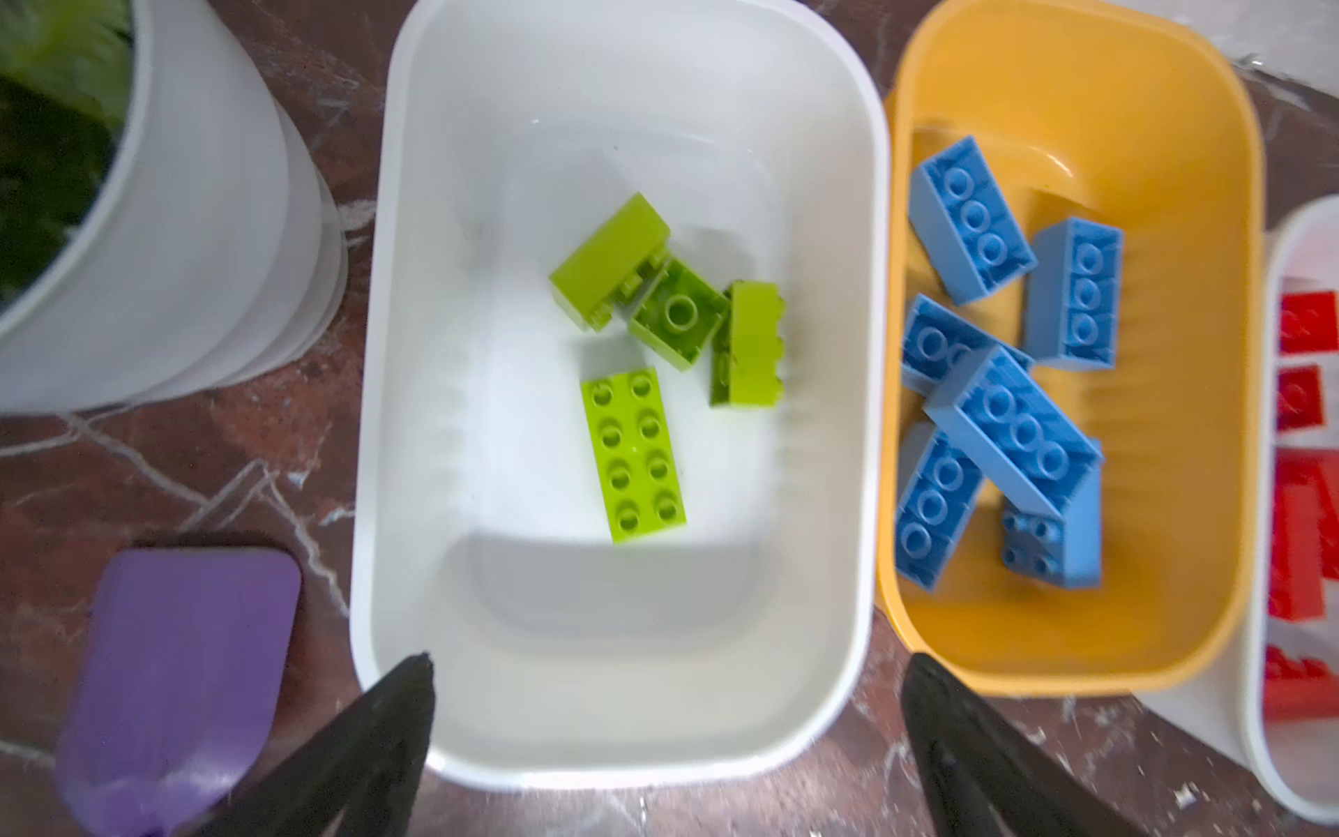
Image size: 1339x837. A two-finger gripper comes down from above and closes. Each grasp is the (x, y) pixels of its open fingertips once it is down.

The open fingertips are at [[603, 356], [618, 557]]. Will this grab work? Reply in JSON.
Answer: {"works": true}

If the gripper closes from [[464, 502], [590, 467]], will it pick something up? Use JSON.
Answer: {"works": false, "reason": "finger_hits_object"}

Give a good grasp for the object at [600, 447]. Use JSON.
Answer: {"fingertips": [[571, 467], [690, 438]]}

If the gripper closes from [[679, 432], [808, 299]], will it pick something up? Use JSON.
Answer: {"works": false, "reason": "blocked"}

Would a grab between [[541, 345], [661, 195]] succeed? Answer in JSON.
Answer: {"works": true}

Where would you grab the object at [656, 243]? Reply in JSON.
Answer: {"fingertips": [[591, 368], [616, 183]]}

